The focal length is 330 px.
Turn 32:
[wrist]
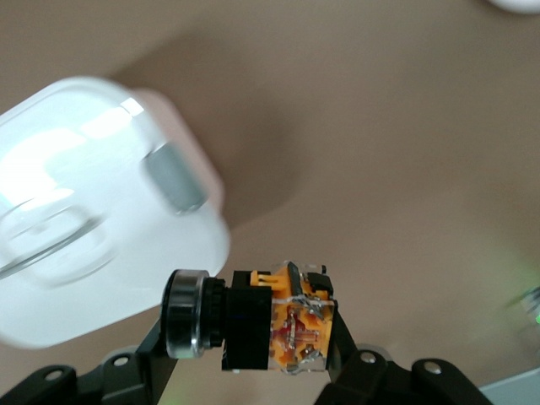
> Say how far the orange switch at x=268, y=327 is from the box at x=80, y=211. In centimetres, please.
27.0
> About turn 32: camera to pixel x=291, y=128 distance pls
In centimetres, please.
42.6
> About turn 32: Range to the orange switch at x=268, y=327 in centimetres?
12.5
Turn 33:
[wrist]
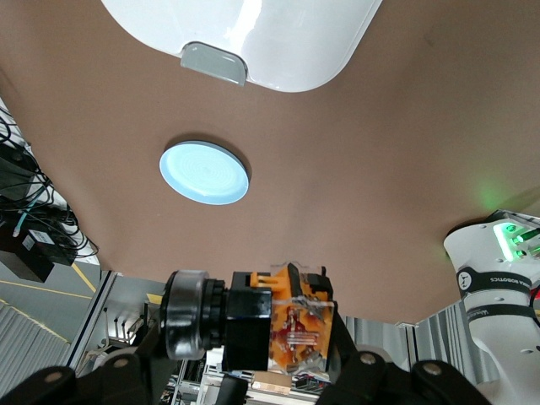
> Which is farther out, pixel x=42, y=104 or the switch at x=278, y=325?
pixel x=42, y=104
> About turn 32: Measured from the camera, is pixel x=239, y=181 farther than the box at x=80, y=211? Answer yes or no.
yes
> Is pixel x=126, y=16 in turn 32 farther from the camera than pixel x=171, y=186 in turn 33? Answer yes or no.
no
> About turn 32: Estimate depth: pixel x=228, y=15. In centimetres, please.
36.9
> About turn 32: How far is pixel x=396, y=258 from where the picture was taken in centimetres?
51.0
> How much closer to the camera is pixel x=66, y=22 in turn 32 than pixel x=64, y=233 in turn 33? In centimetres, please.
61.1
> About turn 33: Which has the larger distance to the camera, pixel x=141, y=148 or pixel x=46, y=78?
pixel x=141, y=148
